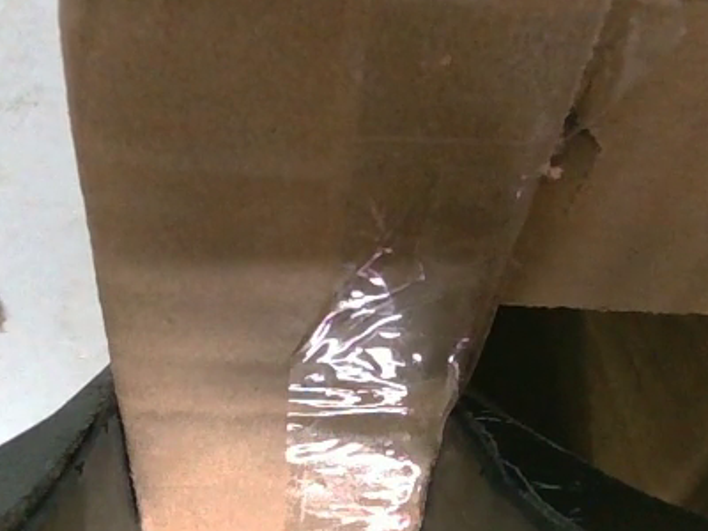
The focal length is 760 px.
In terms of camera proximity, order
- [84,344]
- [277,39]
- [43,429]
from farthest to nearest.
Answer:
[84,344], [43,429], [277,39]

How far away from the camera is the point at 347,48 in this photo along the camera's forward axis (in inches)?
2.86

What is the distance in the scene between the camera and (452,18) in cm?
7.2

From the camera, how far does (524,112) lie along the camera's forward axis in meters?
0.08

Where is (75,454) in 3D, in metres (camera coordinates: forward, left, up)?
(0.093, 0.035, -0.024)

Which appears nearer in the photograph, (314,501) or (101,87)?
(101,87)

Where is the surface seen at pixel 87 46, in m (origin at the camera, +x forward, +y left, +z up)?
(0.069, 0.025, 0.020)

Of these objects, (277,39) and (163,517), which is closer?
(277,39)

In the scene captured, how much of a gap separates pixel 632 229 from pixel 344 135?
4.2 centimetres

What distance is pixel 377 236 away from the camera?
89 mm

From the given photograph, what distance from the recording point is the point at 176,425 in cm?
11.0

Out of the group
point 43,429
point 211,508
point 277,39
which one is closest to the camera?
point 277,39

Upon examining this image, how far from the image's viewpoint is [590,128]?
0.09m

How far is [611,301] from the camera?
0.11m

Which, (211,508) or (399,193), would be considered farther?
(211,508)

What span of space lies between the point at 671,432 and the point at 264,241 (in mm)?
79

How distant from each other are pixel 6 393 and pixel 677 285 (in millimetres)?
272

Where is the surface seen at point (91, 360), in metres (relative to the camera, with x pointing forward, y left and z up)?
(0.317, 0.113, -0.041)

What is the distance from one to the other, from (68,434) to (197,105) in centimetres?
5.1

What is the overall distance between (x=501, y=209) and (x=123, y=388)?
5.6 centimetres

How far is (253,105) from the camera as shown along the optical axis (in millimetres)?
75

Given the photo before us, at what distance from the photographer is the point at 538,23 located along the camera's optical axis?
73mm

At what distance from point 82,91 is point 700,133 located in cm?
6.7
